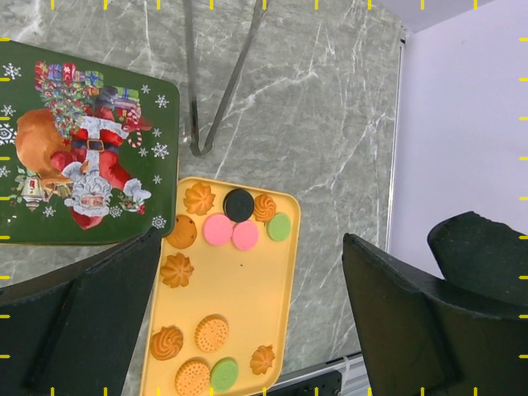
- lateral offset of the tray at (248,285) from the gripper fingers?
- Left by 17 mm
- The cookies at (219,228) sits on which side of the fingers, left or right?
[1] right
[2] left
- [2] left
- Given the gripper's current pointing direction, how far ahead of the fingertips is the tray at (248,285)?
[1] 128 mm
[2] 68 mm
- [1] 128 mm
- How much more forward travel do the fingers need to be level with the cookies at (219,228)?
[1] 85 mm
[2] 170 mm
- [2] 170 mm
